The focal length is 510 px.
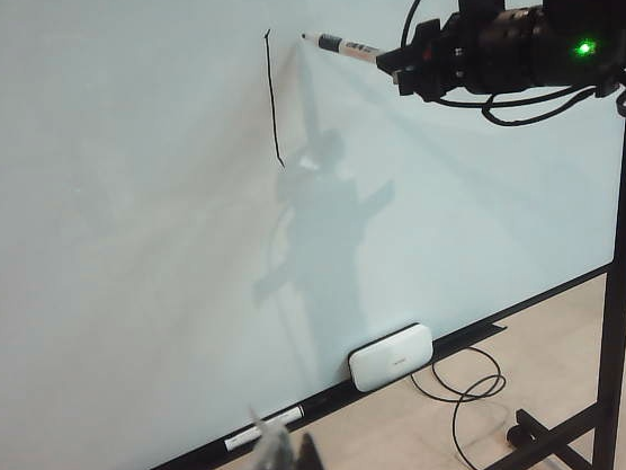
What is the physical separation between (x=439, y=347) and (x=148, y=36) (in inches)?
22.23

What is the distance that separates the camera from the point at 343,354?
2.328 ft

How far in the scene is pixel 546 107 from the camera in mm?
716

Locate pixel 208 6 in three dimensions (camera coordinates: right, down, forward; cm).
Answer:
(-10.1, -22.3, 51.3)

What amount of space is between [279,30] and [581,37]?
0.313 meters

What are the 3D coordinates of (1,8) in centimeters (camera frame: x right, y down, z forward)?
(-26.3, -19.2, 45.2)

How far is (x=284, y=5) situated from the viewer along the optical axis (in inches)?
21.25

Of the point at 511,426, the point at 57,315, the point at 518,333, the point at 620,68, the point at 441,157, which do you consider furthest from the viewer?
the point at 518,333

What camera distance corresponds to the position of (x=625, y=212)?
0.848 m

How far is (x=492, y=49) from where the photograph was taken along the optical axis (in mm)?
375

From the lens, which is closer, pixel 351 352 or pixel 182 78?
pixel 182 78

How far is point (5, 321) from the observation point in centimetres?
52.9

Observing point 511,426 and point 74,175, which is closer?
point 74,175

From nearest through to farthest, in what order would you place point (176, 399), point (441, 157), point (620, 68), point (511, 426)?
point (620, 68)
point (176, 399)
point (441, 157)
point (511, 426)

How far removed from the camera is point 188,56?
20.47 inches

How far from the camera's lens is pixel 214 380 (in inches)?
25.31

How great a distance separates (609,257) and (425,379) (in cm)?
93.6

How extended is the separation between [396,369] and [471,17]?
482mm

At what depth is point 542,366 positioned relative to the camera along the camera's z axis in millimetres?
1630

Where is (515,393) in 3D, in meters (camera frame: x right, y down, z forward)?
(0.626, 0.492, 1.546)

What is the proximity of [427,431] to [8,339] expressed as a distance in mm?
1245

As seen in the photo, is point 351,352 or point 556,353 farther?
point 556,353

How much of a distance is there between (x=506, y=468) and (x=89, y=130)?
2.957 feet
